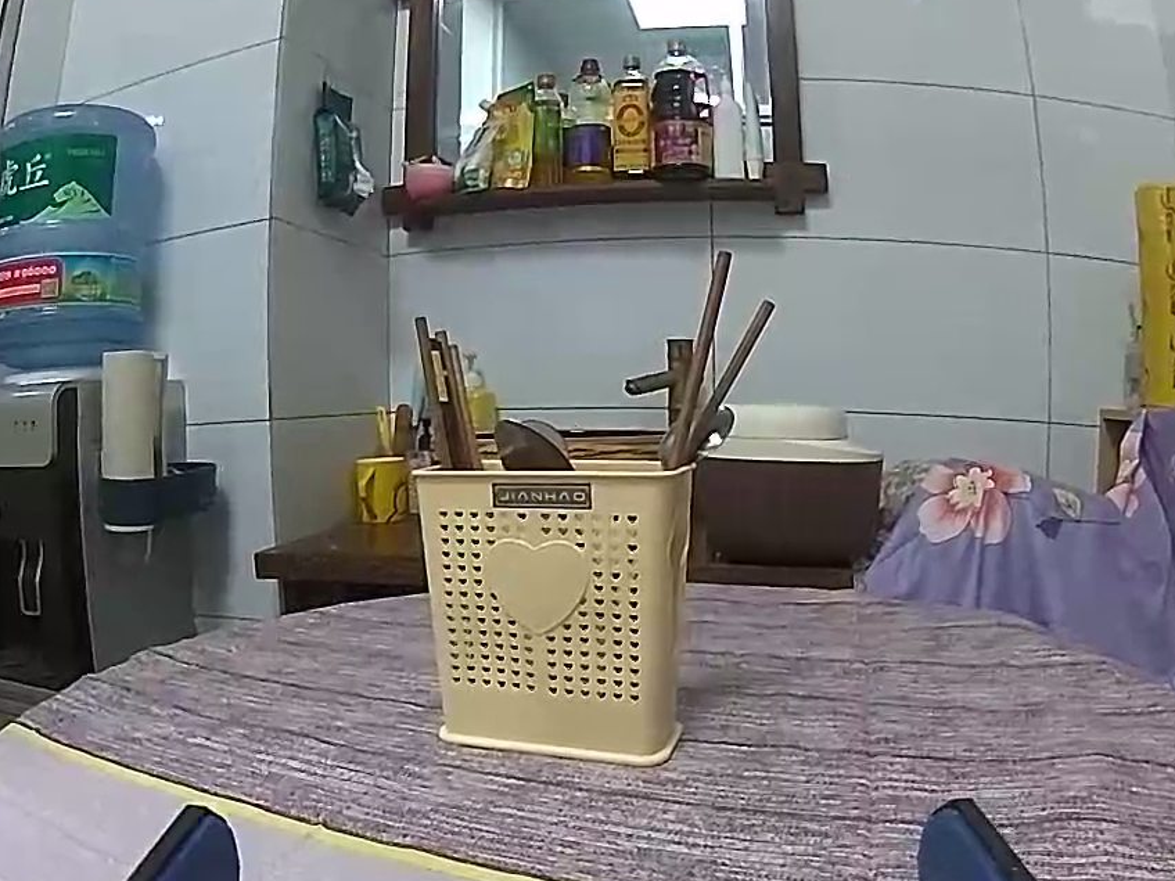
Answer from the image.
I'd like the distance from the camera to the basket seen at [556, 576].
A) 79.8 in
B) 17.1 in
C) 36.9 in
B) 17.1 in

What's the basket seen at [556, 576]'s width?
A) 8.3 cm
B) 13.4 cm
B) 13.4 cm

